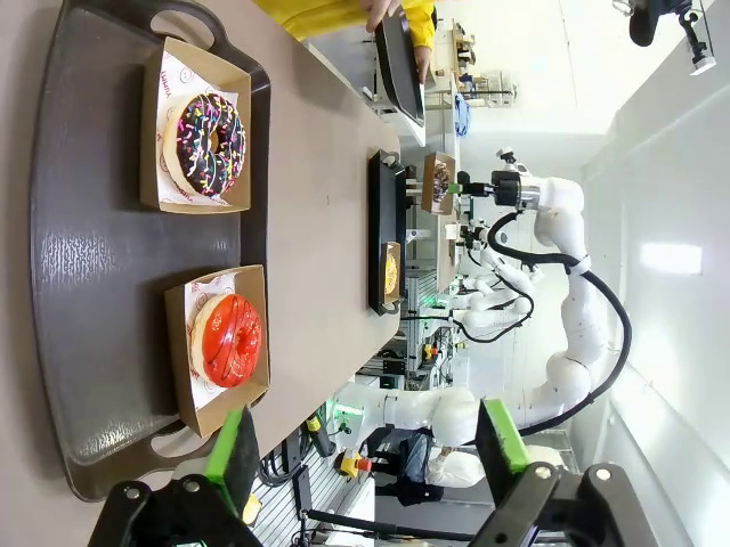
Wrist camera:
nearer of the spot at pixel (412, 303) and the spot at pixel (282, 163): the spot at pixel (282, 163)
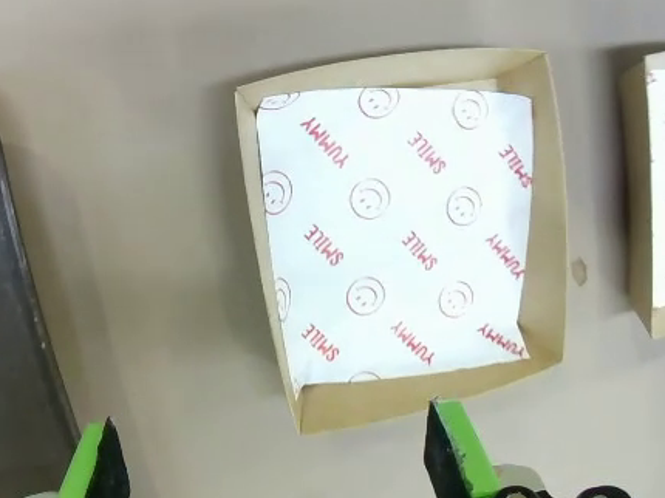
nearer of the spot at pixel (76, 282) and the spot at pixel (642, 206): the spot at pixel (76, 282)
